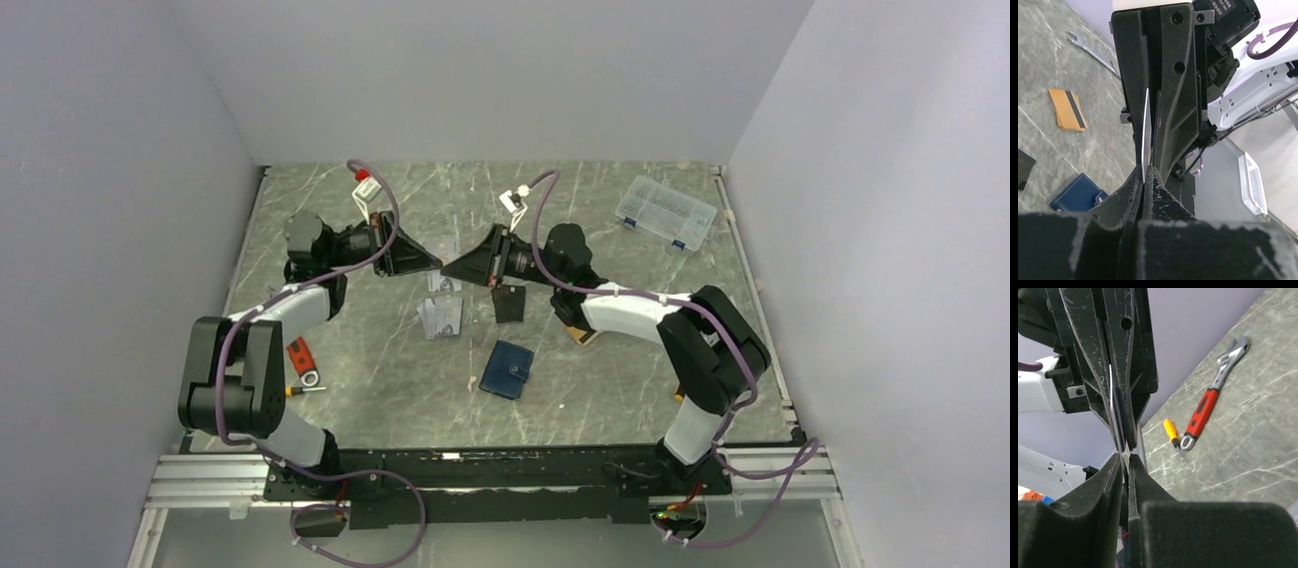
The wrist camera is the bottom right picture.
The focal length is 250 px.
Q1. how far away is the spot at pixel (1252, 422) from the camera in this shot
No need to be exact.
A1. 41 cm

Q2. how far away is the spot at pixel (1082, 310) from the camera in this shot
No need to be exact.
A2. 16 cm

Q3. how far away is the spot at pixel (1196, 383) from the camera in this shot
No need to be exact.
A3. 60 cm

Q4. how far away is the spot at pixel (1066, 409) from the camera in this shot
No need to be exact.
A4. 31 cm

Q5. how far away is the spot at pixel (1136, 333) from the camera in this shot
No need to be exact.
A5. 19 cm

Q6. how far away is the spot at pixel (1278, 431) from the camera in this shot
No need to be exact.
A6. 37 cm

